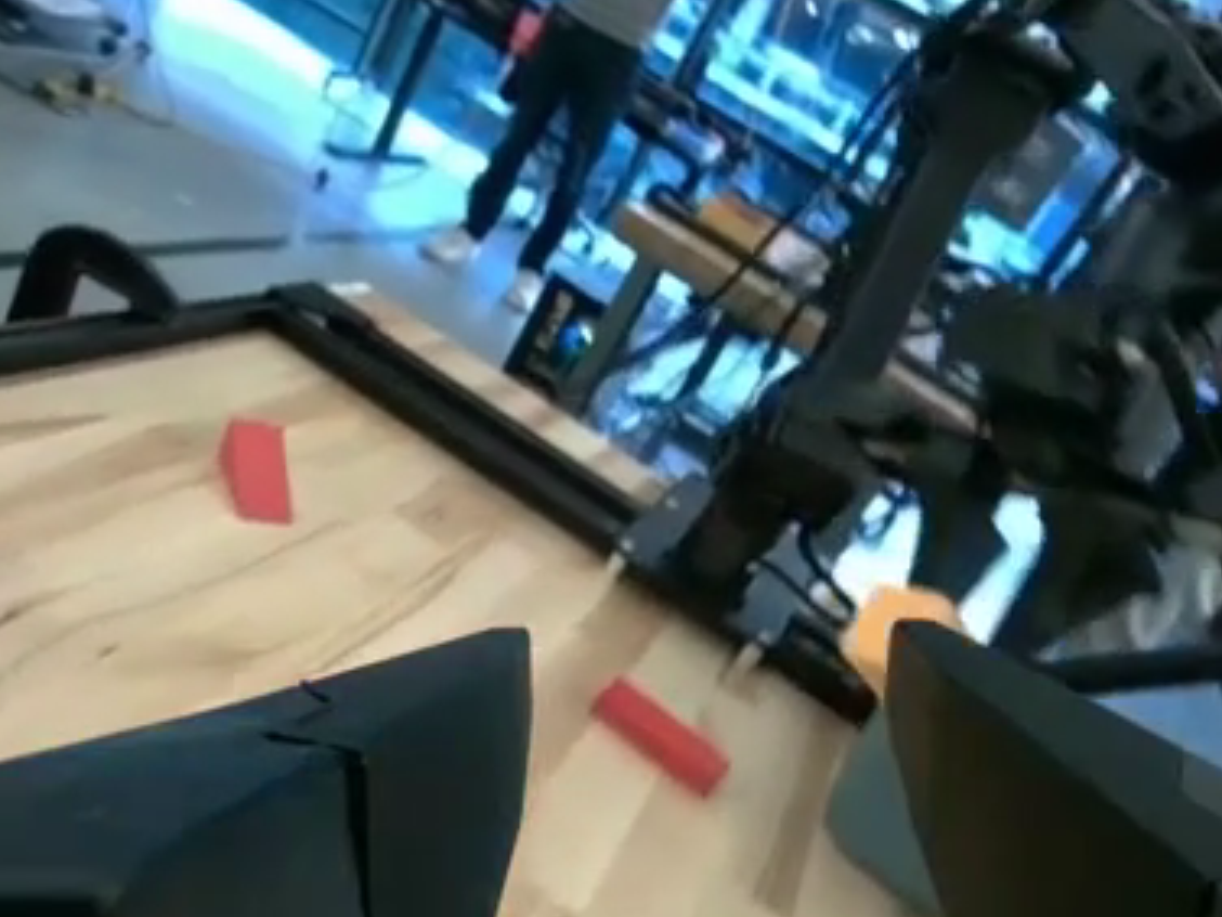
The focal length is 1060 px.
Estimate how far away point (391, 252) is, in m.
3.983
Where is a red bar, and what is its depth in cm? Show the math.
Location: (664, 736)
Edges: (604, 691), (720, 780)
Apparent span = sqrt((720 - 604)^2 + (780 - 691)^2) = 146 px
True span: about 7.7 cm
Distance from the camera = focal length * true span / apparent span = 1060 * 7.7 / 146 = 55.9 cm
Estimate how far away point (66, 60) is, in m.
3.848
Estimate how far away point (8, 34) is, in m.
3.744
